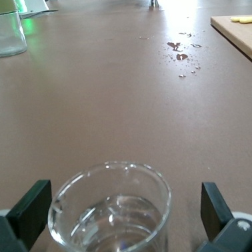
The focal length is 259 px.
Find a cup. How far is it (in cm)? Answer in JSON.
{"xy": [110, 204], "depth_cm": 16.6}
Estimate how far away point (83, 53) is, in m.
0.506
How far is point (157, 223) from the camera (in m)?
0.154
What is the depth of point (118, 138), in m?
0.242
